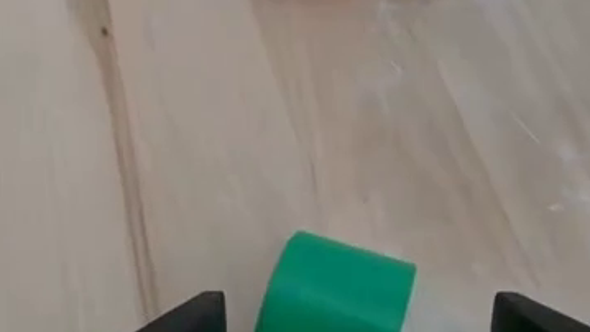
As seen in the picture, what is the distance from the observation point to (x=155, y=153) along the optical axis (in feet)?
0.51

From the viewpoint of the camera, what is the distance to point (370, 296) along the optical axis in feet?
0.36

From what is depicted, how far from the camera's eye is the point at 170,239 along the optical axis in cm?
14.3

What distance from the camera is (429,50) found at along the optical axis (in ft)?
0.54

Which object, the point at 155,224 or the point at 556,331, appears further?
the point at 155,224

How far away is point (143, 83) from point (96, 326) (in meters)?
0.07

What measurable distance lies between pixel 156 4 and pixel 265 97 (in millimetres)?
54

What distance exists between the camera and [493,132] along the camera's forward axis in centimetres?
15.0

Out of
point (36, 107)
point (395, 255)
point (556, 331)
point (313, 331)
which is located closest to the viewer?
point (556, 331)

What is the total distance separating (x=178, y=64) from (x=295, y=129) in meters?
0.04

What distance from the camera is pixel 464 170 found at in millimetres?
145

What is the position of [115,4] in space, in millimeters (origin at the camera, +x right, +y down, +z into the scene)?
(-60, -53, 185)

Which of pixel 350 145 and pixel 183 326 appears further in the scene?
pixel 350 145

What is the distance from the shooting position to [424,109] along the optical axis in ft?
0.51

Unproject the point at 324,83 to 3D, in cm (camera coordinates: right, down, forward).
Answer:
(0.9, -2.4, 16.3)

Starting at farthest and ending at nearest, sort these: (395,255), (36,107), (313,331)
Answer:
(36,107), (395,255), (313,331)

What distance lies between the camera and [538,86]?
0.510ft

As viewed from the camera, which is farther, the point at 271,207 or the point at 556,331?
the point at 271,207

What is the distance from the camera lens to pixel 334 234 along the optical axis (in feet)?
0.46

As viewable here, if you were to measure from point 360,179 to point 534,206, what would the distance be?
0.05 m

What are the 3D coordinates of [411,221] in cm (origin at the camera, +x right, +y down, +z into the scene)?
(3.1, 1.5, 13.9)

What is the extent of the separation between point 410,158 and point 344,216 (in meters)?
0.03

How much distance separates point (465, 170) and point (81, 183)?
108mm
